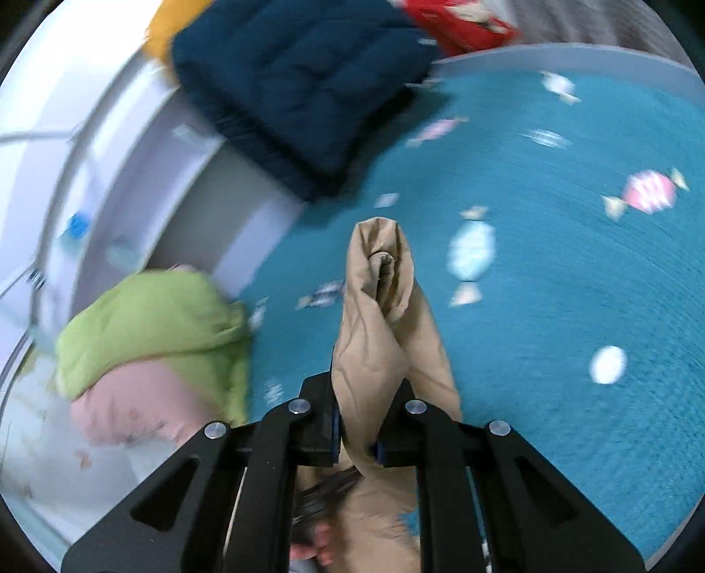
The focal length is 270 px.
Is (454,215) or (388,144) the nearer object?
(454,215)

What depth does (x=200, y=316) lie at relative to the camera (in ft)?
1.989

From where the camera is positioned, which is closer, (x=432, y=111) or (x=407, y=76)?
(x=407, y=76)

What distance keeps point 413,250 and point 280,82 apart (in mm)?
465

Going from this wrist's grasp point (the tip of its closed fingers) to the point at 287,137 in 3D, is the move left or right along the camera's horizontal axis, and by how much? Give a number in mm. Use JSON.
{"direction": "left", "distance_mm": 136}

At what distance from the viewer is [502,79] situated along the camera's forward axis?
55.7 cm

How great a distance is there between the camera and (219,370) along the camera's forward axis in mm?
587

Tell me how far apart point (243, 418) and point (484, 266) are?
24.05 inches

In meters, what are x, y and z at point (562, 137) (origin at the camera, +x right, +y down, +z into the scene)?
(0.405, -0.292, 0.346)

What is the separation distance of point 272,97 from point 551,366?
664 mm

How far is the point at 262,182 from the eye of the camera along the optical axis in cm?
84.4

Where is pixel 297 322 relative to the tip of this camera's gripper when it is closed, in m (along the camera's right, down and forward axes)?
(-0.140, 0.049, 0.544)

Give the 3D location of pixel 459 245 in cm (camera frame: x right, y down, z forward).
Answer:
(18.1, -7.3, 43.4)

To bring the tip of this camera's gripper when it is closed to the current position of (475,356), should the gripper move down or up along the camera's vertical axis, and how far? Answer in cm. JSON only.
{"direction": "down", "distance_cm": 5.4}

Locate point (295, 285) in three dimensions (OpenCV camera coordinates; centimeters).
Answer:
(-16.3, -0.7, 77.0)

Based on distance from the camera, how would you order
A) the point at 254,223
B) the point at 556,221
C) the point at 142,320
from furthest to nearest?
the point at 254,223 → the point at 142,320 → the point at 556,221

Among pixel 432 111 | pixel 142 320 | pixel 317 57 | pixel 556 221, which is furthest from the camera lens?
pixel 432 111

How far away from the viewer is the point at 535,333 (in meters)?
0.279

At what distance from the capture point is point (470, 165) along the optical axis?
50.0 cm

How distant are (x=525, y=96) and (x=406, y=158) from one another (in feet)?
1.298

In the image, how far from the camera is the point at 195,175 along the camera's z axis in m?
0.709

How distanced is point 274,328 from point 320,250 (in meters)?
0.254

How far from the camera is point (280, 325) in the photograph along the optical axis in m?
0.722

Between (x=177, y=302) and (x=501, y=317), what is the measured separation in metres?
0.704

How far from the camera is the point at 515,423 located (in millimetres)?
244

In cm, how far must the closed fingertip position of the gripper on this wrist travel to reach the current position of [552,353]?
26.6
